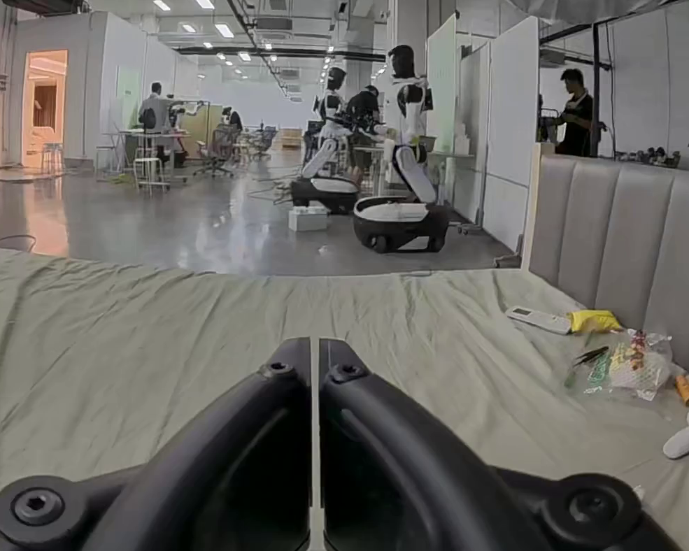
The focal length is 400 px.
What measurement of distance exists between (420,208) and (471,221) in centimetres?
110.2

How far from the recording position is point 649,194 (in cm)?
63.5

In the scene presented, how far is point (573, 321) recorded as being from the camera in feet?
2.477

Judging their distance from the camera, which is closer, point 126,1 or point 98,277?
point 98,277

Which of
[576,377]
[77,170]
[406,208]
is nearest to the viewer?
[576,377]

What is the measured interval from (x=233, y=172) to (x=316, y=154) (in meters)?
2.876

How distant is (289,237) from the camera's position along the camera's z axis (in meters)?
3.272

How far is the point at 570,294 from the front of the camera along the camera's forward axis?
92.1 centimetres

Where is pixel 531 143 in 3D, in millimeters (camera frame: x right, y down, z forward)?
(1295, -834, 2425)

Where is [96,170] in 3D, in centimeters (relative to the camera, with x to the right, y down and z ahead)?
(-424.2, -158.2, 572.9)

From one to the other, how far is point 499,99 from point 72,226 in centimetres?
394.3

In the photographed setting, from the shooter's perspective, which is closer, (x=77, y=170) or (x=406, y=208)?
(x=406, y=208)

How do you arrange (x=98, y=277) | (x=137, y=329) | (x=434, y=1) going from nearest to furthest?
(x=137, y=329) < (x=98, y=277) < (x=434, y=1)

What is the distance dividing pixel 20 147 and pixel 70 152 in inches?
42.70

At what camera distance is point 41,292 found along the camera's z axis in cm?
74.7

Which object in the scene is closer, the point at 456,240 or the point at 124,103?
the point at 456,240

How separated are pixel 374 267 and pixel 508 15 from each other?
5.830 m

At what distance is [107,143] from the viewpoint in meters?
5.691

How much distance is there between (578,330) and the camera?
2.403 feet

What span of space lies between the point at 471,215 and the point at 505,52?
5.227ft

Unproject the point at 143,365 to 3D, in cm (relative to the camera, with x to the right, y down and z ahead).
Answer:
(-31.9, 16.1, 59.4)

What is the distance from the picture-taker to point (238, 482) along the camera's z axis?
2.77 inches

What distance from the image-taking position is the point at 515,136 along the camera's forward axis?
2700mm
